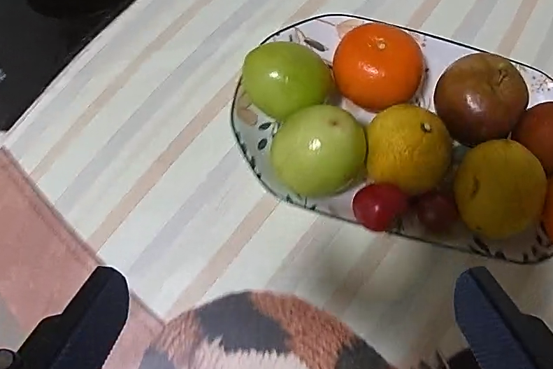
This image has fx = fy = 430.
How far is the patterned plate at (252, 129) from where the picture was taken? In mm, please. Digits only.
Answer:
295
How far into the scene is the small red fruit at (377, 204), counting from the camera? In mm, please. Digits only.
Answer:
241
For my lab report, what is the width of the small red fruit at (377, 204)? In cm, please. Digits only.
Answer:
3.0
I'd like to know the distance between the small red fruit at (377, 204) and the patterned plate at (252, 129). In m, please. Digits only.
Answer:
0.103
